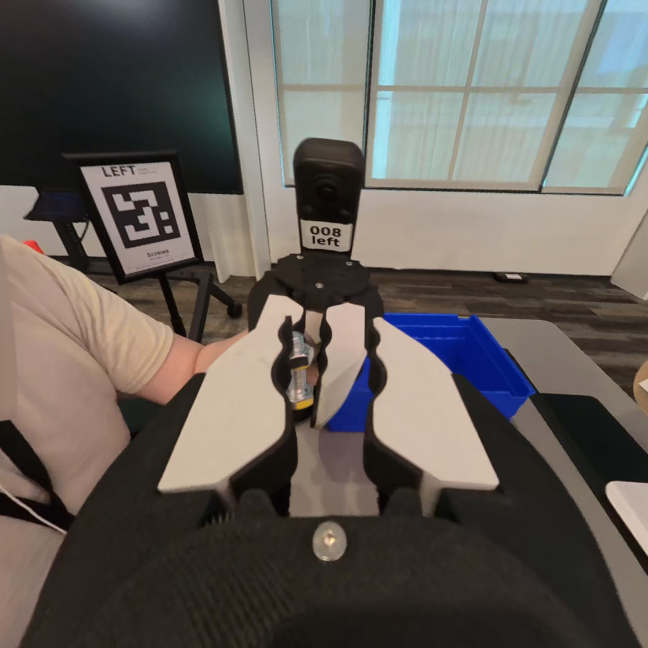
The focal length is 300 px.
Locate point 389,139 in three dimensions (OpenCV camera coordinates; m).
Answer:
(0.551, -1.531, 2.509)

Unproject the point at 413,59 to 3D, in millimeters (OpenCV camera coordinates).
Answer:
(674, -1951, 2241)

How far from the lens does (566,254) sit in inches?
107.64

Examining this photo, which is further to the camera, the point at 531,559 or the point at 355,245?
the point at 355,245

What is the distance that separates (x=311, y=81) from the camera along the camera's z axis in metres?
2.38

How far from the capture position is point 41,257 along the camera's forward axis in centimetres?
35.0

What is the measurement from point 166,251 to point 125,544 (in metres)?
0.97

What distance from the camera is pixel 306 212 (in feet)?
0.71

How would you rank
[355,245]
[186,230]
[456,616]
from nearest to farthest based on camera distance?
[456,616], [186,230], [355,245]

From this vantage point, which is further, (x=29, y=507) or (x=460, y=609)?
(x=29, y=507)

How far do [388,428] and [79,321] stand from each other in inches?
16.67

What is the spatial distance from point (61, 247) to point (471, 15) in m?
3.87

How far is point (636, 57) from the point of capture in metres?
2.10

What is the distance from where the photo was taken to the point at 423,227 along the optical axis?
108.52 inches

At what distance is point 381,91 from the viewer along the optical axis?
235.8 cm

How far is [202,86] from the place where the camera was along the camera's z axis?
1170mm

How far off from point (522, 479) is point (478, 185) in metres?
3.13

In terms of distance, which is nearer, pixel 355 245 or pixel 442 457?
pixel 442 457

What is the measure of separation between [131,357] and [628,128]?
3.60 metres

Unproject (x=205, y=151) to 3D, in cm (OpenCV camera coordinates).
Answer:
(-49.0, -71.6, 128.5)

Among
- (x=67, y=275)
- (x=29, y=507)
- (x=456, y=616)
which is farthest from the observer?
(x=67, y=275)

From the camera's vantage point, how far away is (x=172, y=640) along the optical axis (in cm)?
3.9

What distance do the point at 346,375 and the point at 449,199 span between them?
9.586 feet
